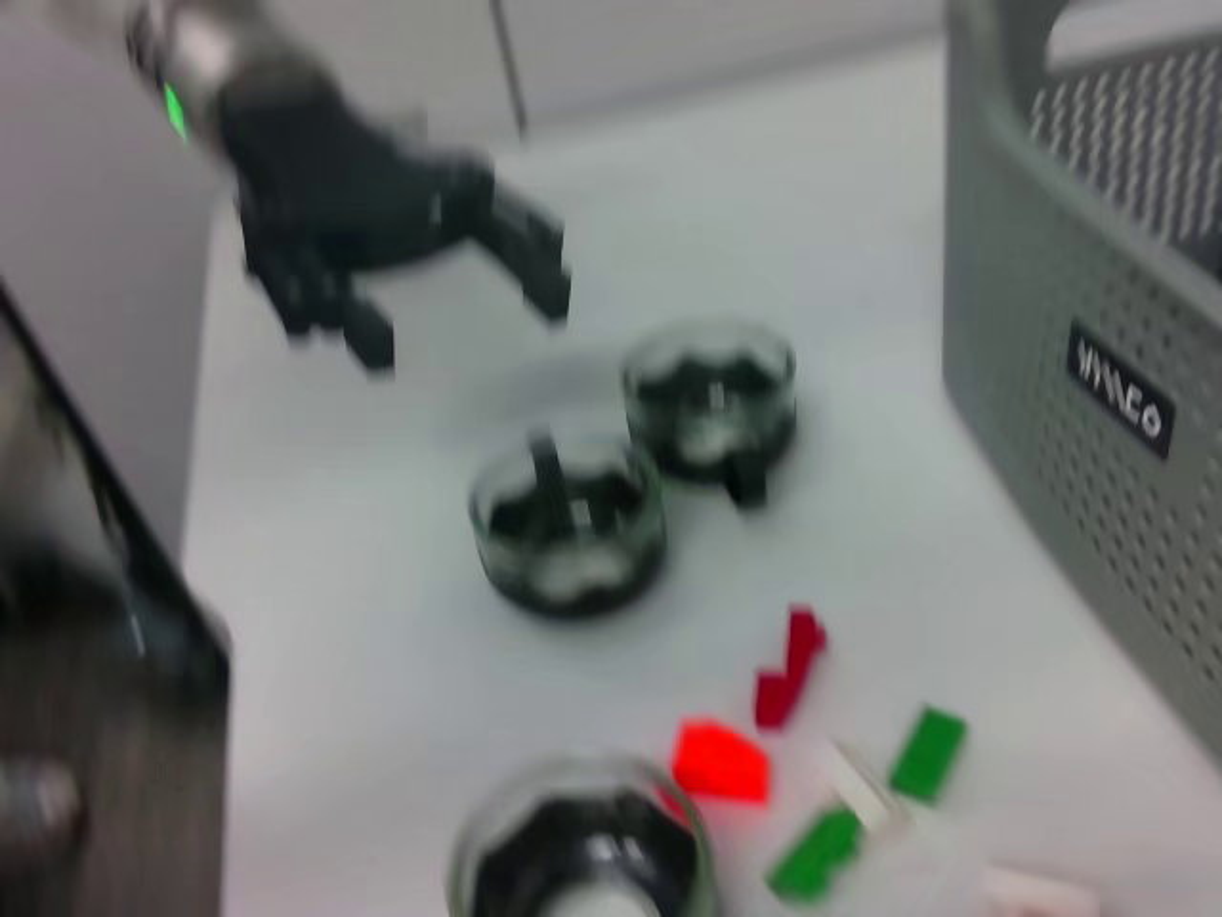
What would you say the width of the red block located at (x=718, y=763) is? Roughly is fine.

33 mm

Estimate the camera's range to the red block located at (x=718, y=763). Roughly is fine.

397 mm

